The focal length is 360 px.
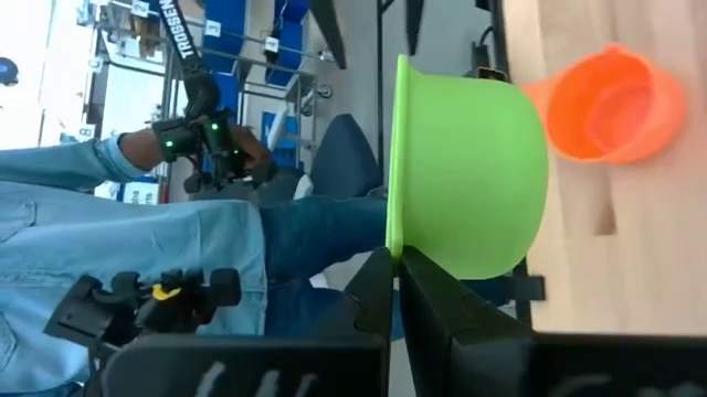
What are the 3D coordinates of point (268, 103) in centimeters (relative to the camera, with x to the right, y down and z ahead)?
(-81.1, -92.3, 335.4)

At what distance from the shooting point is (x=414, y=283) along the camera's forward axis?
0.080 metres

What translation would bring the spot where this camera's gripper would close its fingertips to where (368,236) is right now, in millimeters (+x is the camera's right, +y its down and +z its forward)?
(25, 77, 852)

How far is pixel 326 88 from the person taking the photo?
3356 millimetres

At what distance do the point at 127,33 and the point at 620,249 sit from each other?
129.95 inches

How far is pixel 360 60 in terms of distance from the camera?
2.815 m

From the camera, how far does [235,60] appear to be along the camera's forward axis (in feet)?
9.821

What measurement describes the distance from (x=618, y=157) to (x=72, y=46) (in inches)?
152.97

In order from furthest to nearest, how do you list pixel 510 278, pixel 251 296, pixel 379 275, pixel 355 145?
pixel 355 145 → pixel 251 296 → pixel 510 278 → pixel 379 275

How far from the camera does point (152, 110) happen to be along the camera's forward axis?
115.93 inches

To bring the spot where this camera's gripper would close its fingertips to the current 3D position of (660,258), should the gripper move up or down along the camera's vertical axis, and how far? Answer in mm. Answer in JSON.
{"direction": "down", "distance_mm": 26}

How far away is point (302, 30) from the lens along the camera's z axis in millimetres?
3291

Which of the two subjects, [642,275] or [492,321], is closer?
[492,321]

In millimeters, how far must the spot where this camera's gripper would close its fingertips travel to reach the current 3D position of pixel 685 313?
285

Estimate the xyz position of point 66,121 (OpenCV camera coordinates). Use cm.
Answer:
(-243.9, -67.1, 298.9)

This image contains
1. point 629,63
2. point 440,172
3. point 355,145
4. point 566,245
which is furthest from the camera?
point 355,145

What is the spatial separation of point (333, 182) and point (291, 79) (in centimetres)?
209.6

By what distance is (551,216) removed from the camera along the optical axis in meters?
0.361

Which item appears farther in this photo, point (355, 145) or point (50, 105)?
point (50, 105)

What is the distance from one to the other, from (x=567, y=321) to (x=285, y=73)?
3372 mm

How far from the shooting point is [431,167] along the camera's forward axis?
104 millimetres

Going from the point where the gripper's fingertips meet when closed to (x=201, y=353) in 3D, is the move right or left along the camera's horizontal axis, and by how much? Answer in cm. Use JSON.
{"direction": "left", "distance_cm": 2.6}

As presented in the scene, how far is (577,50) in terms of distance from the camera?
1.132ft

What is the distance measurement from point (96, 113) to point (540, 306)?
339.4cm

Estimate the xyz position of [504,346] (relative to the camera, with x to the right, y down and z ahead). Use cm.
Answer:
(1.8, 1.7, 4.2)

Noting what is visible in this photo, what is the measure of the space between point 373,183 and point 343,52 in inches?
47.64

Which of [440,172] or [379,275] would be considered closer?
[379,275]
